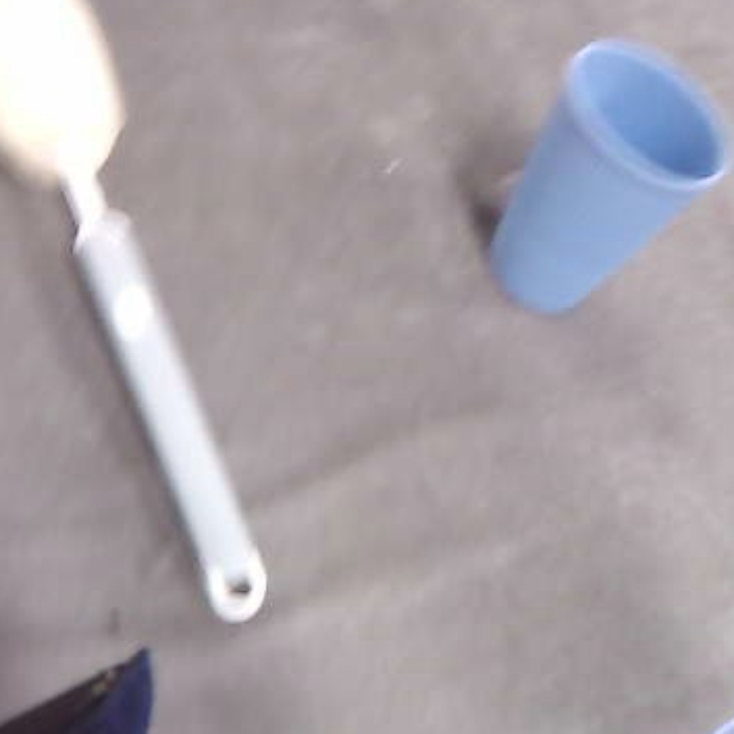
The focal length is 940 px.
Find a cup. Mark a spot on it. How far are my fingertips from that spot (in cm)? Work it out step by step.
Where the fingertips would meet: pixel (472, 682), depth ≈ 13.3 cm
Cup: pixel (597, 211), depth ≈ 41.1 cm
Forward = object depth - fingertip depth = 41.1 - 13.3 = 27.8 cm
Right of the fingertips ≈ 5.4 cm
Down from the fingertips ≈ -14.9 cm
Straight-line distance = √(forward² + right² + down²) = √(27.8² + 5.4² + (-14.9)²) = 32.0 cm
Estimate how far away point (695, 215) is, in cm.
57.7
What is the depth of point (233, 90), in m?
0.459
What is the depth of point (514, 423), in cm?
44.1
